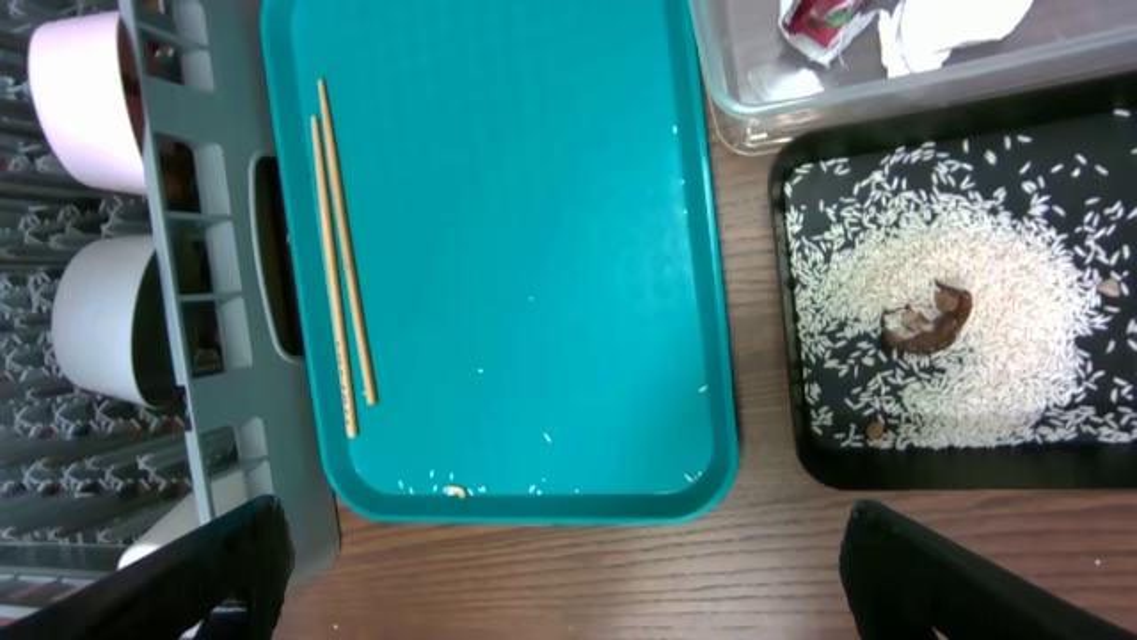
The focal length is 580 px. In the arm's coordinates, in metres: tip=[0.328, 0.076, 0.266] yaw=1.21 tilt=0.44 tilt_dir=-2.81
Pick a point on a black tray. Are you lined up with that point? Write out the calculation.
Black tray: at (1084, 463)
Where the gripper would land: (692, 335)
Offset right in the picture ≈ 0.200 m
Offset up in the picture ≈ -0.056 m
Picture right, in the arm's axes = (cos(yaw), sin(yaw)) = (cos(1.21), sin(1.21)) = (0.353, 0.936)
Picture up, in the arm's axes = (-sin(yaw), cos(yaw)) = (-0.936, 0.353)
Move = offset right * picture right + offset up * picture up = 0.200 * (0.353, 0.936) + (-0.056) * (-0.936, 0.353) = (0.123, 0.167) m
Goal = tip + move = (0.328, 0.076) + (0.123, 0.167) = (0.451, 0.243) m
Length of the move = sqrt(0.123^2 + 0.167^2) = 0.207 m
Lined up (within 0.02 m)? 0.207 >= 0.02, so no
